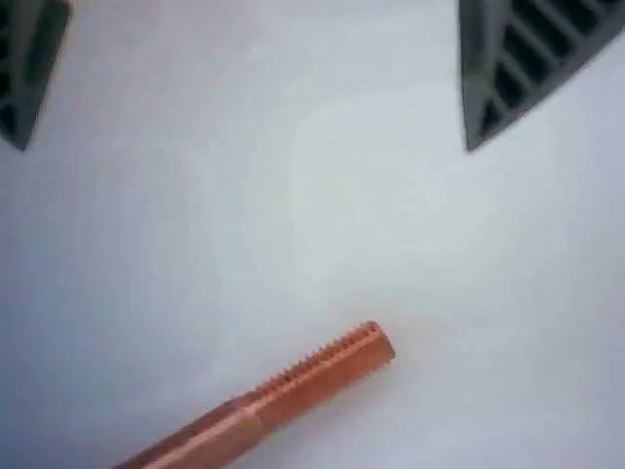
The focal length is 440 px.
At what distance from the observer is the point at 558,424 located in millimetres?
209

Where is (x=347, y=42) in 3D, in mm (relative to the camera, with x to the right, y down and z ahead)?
(16, -86, 197)

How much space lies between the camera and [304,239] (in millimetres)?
209

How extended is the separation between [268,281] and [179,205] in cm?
5.6

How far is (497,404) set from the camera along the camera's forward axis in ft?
0.691

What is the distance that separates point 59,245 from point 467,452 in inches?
8.86

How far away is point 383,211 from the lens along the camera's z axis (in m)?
0.205

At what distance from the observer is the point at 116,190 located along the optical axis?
215mm

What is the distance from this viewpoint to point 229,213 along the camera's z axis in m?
0.211

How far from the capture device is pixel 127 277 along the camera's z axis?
220mm

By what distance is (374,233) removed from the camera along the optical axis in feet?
0.676

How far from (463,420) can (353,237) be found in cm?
10.3

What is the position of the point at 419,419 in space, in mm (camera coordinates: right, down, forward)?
(52, 90, 215)

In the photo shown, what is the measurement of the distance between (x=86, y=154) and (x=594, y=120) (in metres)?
0.233
